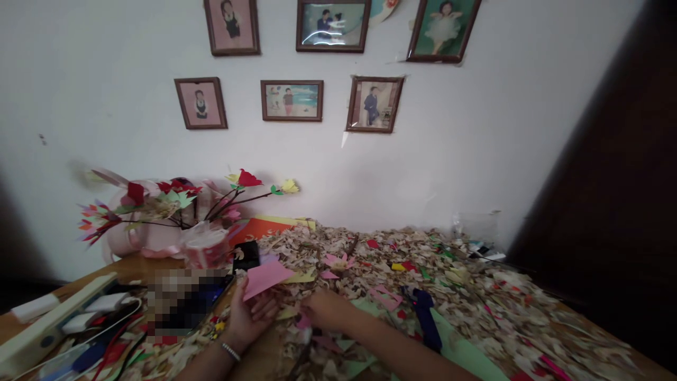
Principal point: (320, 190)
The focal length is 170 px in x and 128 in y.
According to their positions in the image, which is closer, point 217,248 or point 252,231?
point 217,248

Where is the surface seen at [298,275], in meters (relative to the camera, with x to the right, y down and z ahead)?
(-0.060, 0.305, 0.451)

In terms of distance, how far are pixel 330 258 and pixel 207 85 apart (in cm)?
81.6

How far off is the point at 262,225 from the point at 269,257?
0.21 metres

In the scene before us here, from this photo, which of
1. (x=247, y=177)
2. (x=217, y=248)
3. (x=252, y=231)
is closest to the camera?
(x=217, y=248)

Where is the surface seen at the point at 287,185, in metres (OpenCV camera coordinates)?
(-0.119, -0.021, 0.603)

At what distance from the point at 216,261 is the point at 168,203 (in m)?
0.24

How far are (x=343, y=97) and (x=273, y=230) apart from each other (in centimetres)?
66.2

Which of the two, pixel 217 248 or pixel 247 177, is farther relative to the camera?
pixel 247 177

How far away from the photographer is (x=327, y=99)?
539 mm

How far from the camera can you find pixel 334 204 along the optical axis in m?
0.69

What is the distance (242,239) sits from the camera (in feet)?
2.03

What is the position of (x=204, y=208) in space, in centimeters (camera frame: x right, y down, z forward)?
(-37.8, 8.0, 54.3)

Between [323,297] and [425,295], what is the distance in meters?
0.20

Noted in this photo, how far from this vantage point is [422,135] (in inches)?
22.41

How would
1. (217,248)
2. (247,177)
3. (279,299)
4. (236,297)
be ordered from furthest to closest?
(247,177) → (217,248) → (279,299) → (236,297)

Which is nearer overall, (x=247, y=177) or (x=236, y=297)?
(x=236, y=297)

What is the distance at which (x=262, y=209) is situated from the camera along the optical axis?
699 millimetres

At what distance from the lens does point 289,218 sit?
2.248 ft

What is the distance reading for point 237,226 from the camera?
26.69 inches

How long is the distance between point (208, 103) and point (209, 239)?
570mm

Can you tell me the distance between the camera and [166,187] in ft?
1.43

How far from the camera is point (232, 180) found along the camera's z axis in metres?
0.57
